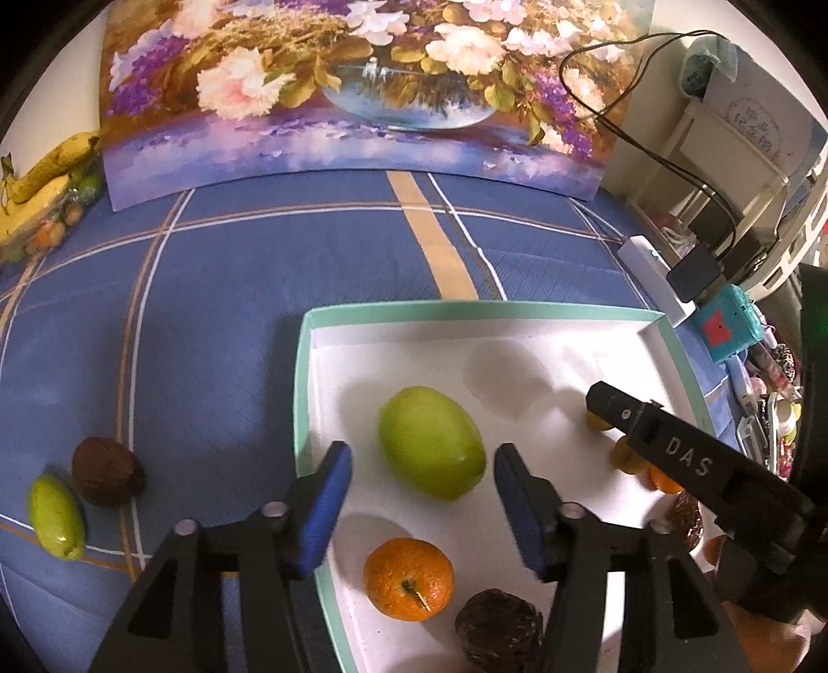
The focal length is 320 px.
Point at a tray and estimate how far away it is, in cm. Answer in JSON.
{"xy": [521, 365], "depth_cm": 18.8}
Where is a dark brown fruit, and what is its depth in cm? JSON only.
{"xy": [498, 627], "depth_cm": 9.0}
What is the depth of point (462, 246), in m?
0.226
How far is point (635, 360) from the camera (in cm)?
22.3
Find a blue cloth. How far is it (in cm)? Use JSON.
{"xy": [220, 269], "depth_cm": 17.0}
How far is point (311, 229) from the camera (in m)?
0.204
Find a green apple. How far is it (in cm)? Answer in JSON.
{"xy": [432, 442], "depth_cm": 11.8}
